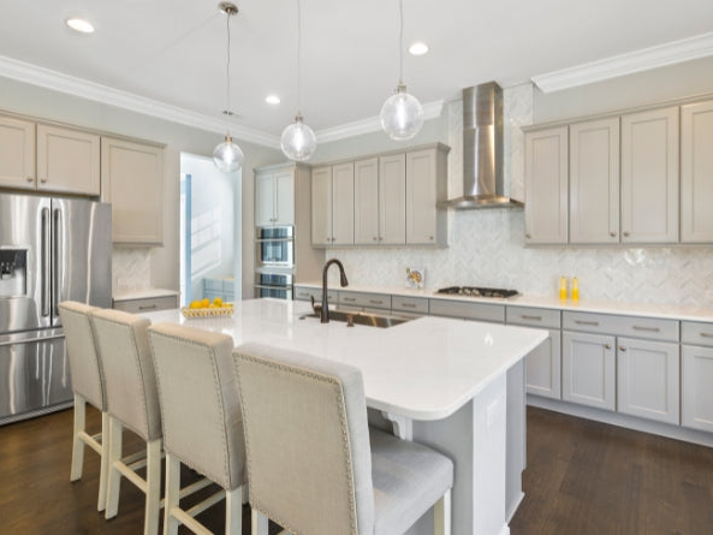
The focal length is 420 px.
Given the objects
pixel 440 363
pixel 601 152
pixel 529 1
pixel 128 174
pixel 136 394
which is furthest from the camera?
pixel 128 174

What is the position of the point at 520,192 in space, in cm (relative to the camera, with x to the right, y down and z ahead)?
(156, -71, 392)

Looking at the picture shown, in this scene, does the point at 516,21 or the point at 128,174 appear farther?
the point at 128,174

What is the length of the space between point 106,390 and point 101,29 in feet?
8.29

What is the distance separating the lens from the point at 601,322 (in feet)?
9.87

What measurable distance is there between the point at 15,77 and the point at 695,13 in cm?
518

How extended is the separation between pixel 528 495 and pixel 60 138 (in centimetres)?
436

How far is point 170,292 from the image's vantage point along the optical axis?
13.7ft

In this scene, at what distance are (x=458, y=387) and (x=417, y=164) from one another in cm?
344

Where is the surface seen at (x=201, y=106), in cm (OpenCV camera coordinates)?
(-166, -173, 457)

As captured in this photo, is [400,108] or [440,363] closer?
[440,363]

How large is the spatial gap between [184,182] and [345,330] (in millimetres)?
5254

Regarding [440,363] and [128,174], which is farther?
[128,174]

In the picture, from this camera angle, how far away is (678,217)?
2.92 m

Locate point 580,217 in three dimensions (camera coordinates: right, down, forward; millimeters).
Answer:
(1840, -415, 3354)

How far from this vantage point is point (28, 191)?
12.2 feet

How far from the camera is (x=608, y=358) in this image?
2.98 m

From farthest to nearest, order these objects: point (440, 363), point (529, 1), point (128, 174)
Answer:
point (128, 174) > point (529, 1) > point (440, 363)

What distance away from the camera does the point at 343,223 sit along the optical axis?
5.02 m

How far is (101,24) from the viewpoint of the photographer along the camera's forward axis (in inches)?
117

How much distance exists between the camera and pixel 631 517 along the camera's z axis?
2.00 meters

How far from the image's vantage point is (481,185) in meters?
3.89

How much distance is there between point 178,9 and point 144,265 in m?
2.65
